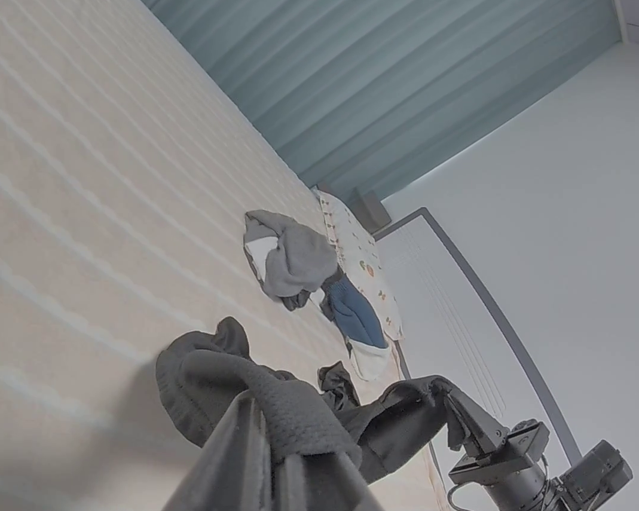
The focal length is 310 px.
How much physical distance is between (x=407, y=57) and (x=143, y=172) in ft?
5.152

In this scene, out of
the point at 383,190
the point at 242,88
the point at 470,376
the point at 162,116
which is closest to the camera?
the point at 162,116

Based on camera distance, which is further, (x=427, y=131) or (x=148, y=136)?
(x=427, y=131)

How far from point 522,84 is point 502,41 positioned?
1.048 ft

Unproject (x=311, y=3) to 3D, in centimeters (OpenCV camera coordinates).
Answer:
(0.3, -119.8, 121.2)

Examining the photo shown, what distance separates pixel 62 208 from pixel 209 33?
1.421 m

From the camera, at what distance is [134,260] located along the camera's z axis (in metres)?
0.334

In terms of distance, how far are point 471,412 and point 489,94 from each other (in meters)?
1.981

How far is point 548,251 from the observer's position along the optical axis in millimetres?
1163

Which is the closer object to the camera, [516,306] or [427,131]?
[516,306]

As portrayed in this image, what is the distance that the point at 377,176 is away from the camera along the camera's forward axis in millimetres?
1893

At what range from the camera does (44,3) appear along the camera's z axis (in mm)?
338

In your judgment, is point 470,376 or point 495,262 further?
point 495,262

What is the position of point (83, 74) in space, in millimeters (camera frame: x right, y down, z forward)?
(-397, -313, 383)

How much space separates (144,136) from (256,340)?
1.347 feet

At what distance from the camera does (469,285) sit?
1.288 meters

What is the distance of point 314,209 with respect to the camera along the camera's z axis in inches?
54.22

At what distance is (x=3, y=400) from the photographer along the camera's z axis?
0.464 feet

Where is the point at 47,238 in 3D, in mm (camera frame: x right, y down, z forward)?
(-266, -14, 233)

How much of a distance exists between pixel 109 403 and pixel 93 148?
0.336 metres

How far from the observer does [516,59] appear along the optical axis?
1.508 meters

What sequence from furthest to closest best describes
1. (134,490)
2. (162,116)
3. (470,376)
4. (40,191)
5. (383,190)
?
1. (383,190)
2. (470,376)
3. (162,116)
4. (40,191)
5. (134,490)

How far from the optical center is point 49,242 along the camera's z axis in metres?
0.234
